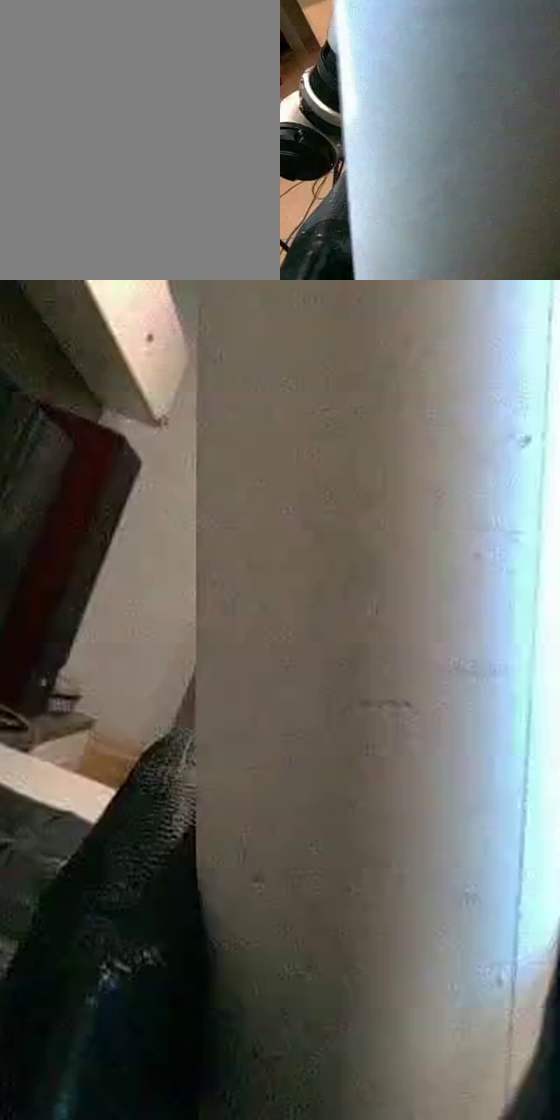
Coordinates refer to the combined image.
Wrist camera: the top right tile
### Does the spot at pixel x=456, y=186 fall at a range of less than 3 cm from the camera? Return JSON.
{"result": false}

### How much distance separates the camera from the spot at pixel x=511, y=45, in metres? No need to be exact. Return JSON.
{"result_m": 0.04}

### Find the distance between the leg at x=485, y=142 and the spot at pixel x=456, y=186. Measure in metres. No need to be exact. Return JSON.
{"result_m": 0.01}

